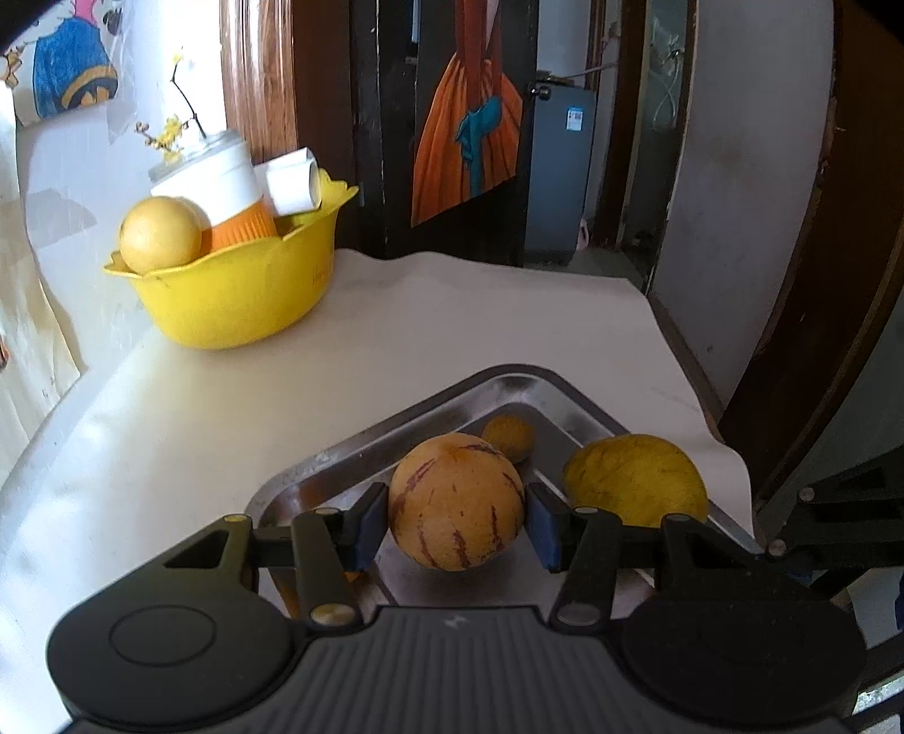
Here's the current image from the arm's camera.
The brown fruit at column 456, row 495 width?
Just about 4.4 cm.
